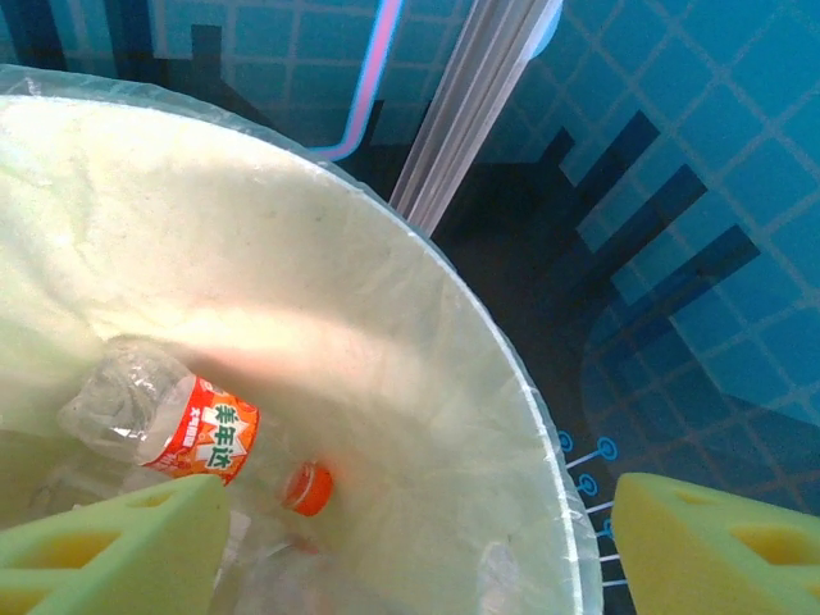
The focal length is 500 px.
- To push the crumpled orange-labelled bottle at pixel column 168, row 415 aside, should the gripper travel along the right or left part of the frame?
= left
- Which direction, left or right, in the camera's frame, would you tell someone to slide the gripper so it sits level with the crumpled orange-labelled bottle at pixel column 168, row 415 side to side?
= left
